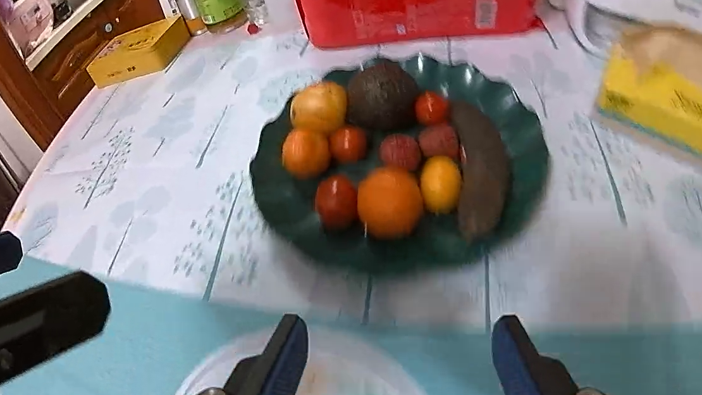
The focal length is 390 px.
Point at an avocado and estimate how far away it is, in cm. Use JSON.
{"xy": [382, 92], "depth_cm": 29.5}
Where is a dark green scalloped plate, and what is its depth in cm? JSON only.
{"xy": [283, 198], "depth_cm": 29.6}
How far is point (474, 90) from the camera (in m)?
0.34
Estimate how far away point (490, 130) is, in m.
0.29
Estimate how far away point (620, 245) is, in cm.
26.3
